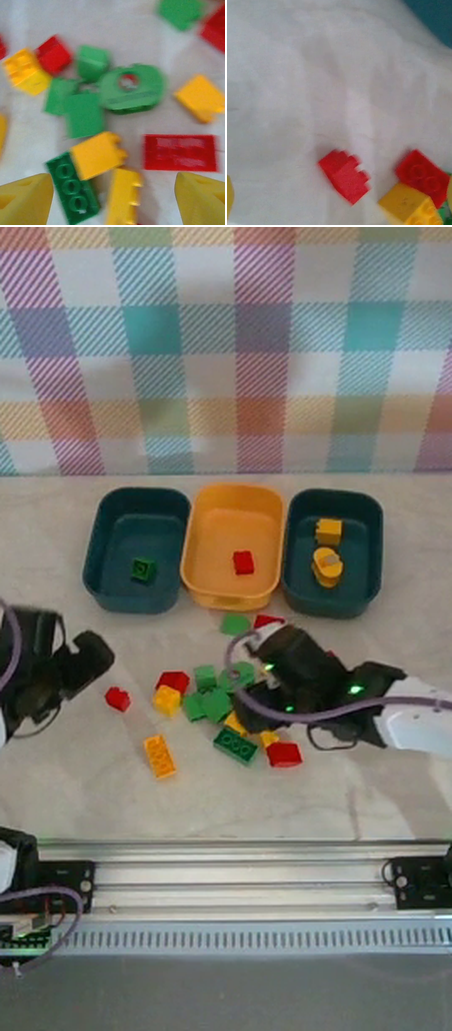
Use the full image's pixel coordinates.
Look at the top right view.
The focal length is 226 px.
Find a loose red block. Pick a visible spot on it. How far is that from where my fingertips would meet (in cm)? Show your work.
Where the fingertips would meet: pixel (340, 186), depth ≈ 9.3 cm
Loose red block: pixel (344, 176), depth ≈ 16.1 cm
Forward = object depth − fingertip depth = 16.1 − 9.3 = 6.8 cm
Right of the fingertips ≈ 0.4 cm
Down from the fingertips ≈ 1.9 cm
Distance = √(forward² + right² + down²) = √(6.8² + 0.4² + 1.9²) = 7.1 cm
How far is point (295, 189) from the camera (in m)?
0.179
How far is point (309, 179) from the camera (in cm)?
18.3
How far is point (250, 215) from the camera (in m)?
0.164
